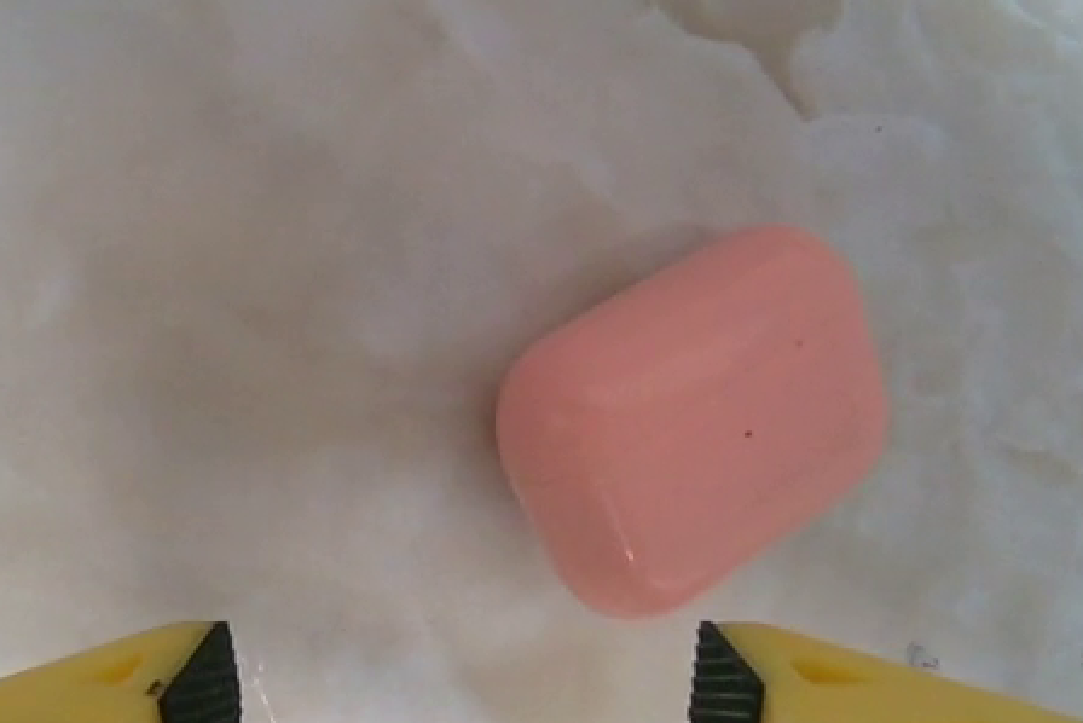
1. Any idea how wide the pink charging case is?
Around 58 mm
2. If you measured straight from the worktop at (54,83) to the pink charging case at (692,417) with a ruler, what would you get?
Around 92 mm
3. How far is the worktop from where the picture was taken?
Around 113 mm
